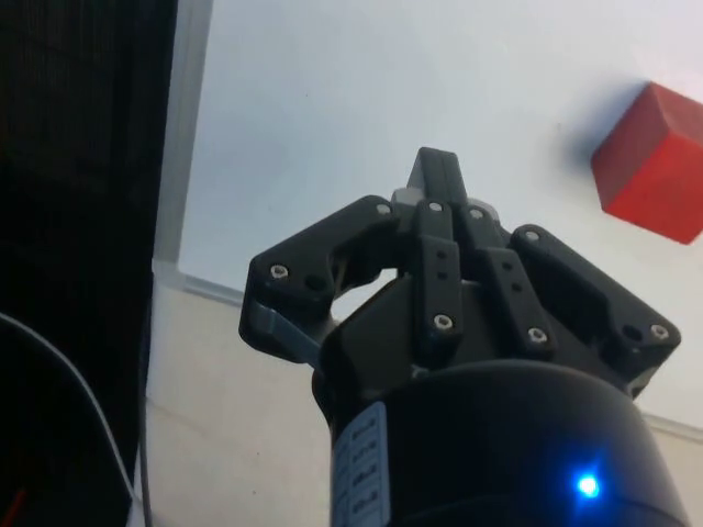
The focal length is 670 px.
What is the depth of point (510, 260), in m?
0.160
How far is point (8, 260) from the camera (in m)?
1.481
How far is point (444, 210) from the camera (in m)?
0.187
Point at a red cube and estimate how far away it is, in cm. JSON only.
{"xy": [648, 165], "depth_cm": 31.1}
